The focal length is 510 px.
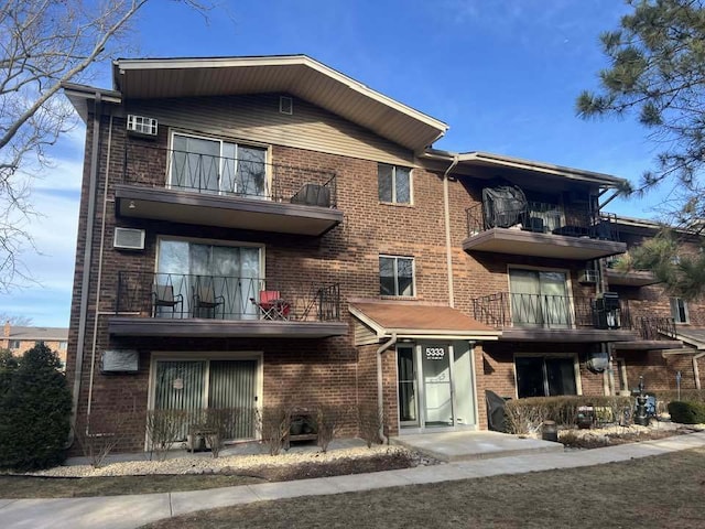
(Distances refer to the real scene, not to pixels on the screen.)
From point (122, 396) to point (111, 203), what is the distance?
420 centimetres

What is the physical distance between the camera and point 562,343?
15.9 metres

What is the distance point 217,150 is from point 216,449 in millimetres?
7093

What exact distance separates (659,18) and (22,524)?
11.5 m

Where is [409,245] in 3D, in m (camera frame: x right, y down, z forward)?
(1.61, -0.55, 14.56)

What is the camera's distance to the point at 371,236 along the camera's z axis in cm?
1412

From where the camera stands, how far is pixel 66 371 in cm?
1041

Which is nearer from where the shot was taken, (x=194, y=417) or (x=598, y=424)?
(x=194, y=417)

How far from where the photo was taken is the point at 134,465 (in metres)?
9.34

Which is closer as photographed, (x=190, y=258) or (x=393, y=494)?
(x=393, y=494)

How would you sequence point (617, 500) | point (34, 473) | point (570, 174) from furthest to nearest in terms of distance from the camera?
point (570, 174)
point (34, 473)
point (617, 500)

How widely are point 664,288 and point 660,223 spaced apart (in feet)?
3.42

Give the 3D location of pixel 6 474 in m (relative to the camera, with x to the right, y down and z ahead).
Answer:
(-5.88, 3.56, 8.70)

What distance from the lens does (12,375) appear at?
31.0 feet

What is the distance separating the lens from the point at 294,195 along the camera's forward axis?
1312 centimetres

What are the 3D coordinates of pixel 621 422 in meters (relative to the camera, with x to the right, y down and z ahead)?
(7.37, 4.32, 14.02)

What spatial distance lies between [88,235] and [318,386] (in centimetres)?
624

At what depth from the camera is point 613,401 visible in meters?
14.2

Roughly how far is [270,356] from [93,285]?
13.7 ft

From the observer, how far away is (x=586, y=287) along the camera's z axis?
16.8 metres

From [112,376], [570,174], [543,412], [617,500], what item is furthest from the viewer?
[570,174]

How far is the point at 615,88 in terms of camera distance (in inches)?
337

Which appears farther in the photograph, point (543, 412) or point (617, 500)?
point (543, 412)
